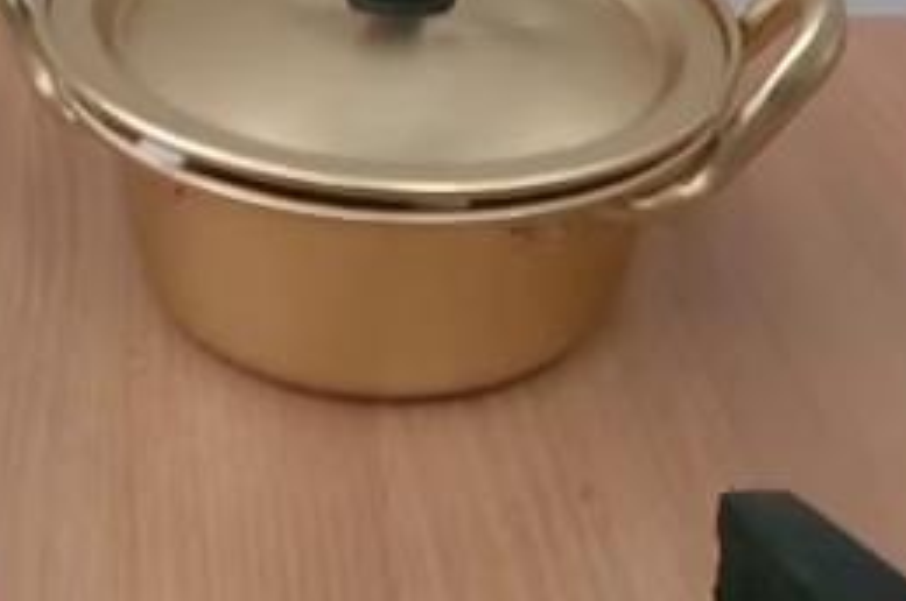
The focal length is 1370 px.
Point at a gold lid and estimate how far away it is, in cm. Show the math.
Pixel: (271, 29)
Endpoints: (38, 7), (732, 69)
Size in the image = √((732 - 38)² + (69 - 7)²) = 697 px
Actual size ≈ 16.4 cm
Depth = focal length · actual size / size in the image = 1370 · 16.4 / 697 = 32.2 cm
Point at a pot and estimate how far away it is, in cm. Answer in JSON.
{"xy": [404, 106], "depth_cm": 29.8}
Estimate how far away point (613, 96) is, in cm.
31.0
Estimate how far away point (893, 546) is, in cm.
30.1
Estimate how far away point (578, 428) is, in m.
0.325
